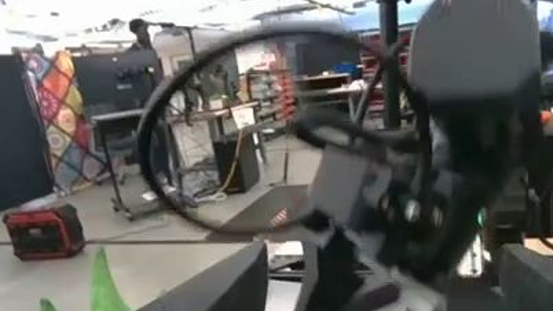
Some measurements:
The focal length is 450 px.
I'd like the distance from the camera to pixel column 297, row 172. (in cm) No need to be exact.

448 centimetres or so.

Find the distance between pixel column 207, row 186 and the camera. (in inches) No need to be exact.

About 169 inches.

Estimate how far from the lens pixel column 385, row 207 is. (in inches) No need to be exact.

Looks like 8 inches.

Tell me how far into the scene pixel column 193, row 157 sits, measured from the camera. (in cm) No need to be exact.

The depth is 453 centimetres.

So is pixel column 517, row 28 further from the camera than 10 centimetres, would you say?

yes

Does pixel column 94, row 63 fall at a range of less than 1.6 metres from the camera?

no

